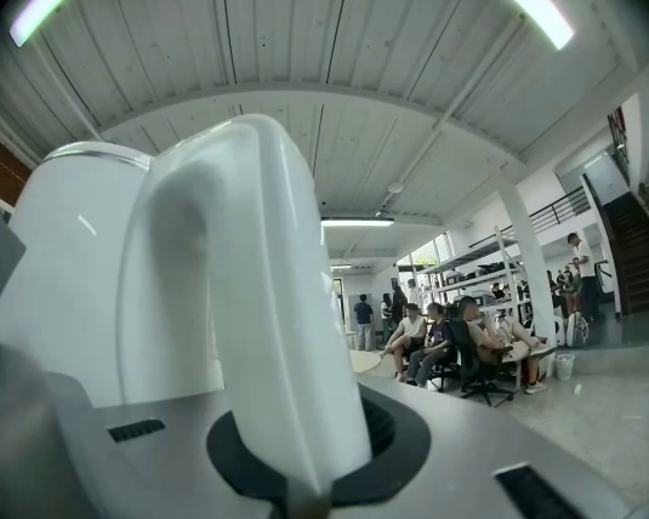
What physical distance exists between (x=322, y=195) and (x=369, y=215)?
0.94 m

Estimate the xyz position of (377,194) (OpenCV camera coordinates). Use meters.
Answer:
(0.780, -0.970, 2.599)

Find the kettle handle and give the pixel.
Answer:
(248, 320)

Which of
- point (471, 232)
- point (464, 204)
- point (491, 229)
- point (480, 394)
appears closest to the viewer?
point (480, 394)

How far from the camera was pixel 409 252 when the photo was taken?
4.34m

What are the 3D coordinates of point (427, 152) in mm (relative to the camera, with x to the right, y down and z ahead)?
(1183, -1280, 1833)

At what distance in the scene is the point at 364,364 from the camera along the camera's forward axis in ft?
4.31

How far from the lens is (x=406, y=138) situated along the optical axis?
5.502ft

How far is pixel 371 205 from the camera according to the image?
2.84 metres

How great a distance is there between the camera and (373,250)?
4.58 meters

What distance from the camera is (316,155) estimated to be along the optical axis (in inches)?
75.29

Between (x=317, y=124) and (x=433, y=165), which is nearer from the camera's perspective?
(x=317, y=124)

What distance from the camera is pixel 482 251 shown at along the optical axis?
7.245 feet

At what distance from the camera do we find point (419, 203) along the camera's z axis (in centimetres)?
282.4

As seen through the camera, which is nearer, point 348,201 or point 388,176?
point 388,176

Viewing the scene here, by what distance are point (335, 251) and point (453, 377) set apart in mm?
3527

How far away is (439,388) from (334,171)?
3091mm

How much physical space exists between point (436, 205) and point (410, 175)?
1044mm
